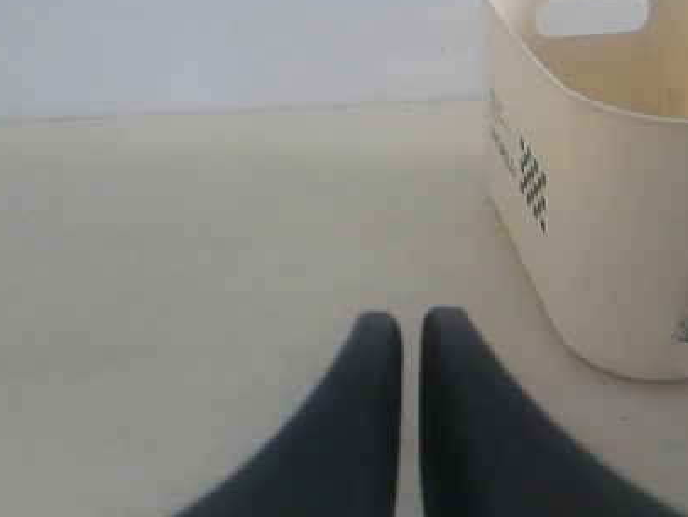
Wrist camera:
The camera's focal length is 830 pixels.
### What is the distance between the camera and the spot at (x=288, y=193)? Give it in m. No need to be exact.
0.58 m

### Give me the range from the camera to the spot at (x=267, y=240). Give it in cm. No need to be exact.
53 cm

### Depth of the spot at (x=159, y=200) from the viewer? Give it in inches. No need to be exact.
23 in

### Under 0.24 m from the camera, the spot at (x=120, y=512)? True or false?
false

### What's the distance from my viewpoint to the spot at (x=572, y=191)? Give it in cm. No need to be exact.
37 cm

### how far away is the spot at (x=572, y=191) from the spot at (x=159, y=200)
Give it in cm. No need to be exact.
31 cm

